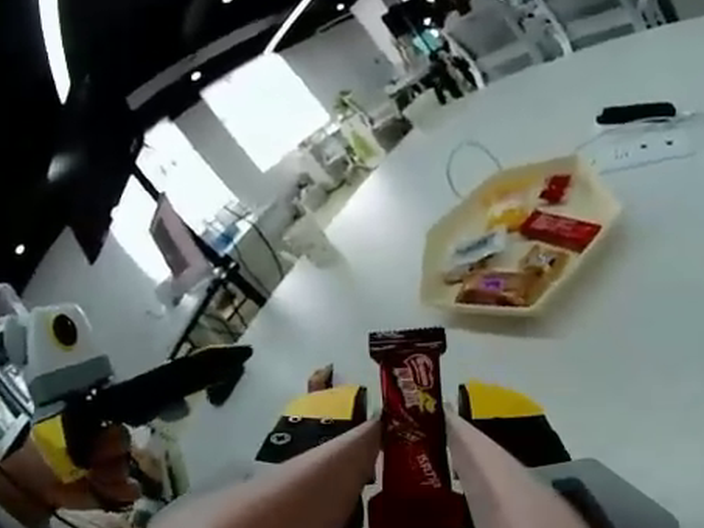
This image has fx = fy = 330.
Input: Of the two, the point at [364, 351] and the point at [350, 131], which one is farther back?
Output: the point at [350, 131]
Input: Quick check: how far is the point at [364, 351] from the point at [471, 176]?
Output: 0.31 meters
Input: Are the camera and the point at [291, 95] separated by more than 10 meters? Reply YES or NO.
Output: NO
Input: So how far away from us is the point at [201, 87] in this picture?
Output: 4.25 meters
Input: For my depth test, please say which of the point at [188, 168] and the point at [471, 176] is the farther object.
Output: the point at [188, 168]
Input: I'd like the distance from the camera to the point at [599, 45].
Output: 0.50 meters
